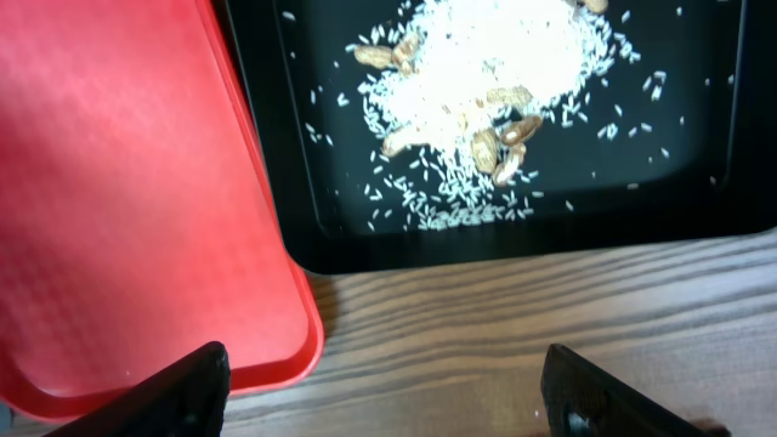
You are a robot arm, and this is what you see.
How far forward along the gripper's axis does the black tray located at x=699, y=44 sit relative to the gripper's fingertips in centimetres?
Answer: 15.6 cm
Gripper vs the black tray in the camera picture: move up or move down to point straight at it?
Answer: up
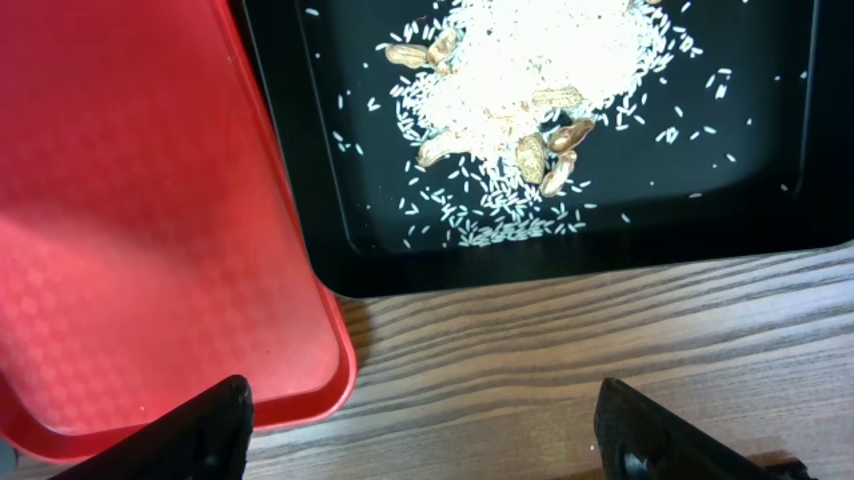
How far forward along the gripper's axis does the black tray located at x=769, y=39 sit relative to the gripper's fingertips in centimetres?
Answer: 15.6 cm
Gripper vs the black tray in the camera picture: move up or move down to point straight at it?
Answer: up
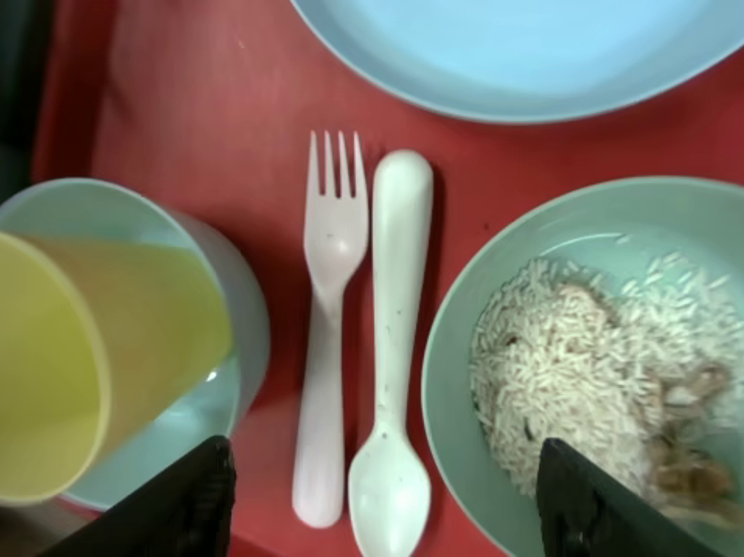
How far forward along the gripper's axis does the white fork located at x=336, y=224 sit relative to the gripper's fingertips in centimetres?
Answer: 10.8 cm
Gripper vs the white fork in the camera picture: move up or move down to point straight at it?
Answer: up
